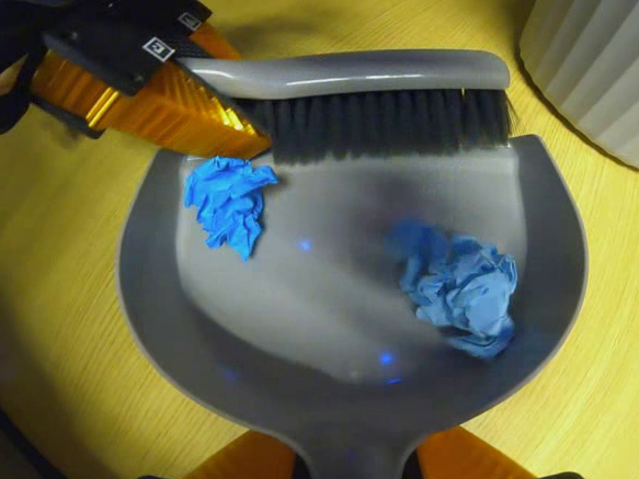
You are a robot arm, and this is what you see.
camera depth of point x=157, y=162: 16.9 centimetres
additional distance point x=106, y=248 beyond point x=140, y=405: 3.4 centimetres
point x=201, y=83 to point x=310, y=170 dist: 7.8 centimetres
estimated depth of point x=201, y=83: 13.4 centimetres
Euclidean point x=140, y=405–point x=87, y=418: 5.5 centimetres
